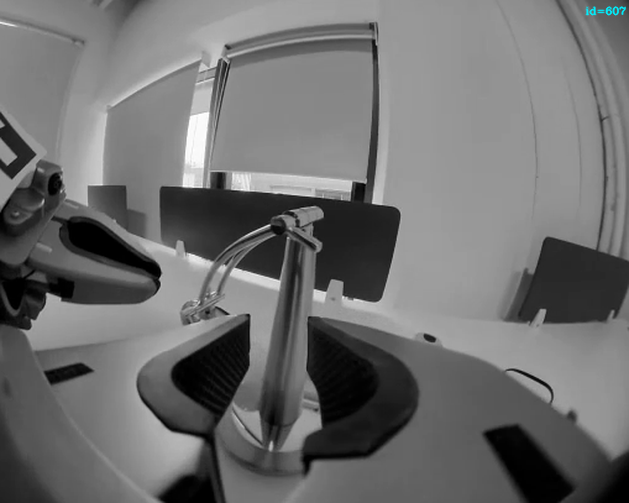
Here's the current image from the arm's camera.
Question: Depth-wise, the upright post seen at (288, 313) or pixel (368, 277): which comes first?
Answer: The upright post seen at (288, 313).

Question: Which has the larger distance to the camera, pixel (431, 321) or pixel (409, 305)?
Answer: Pixel (409, 305).

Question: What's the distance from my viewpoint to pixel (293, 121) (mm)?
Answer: Approx. 645 millimeters.

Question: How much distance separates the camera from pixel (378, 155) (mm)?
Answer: Approx. 611 millimeters.

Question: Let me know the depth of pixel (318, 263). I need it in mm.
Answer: Approx. 479 millimeters.

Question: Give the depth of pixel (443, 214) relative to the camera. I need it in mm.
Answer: Approx. 468 millimeters.

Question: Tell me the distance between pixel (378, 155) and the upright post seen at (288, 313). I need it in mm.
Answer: Approx. 668 millimeters.

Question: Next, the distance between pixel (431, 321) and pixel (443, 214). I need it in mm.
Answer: Approx. 282 millimeters.

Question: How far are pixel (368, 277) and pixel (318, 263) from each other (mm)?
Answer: Approx. 129 millimeters.

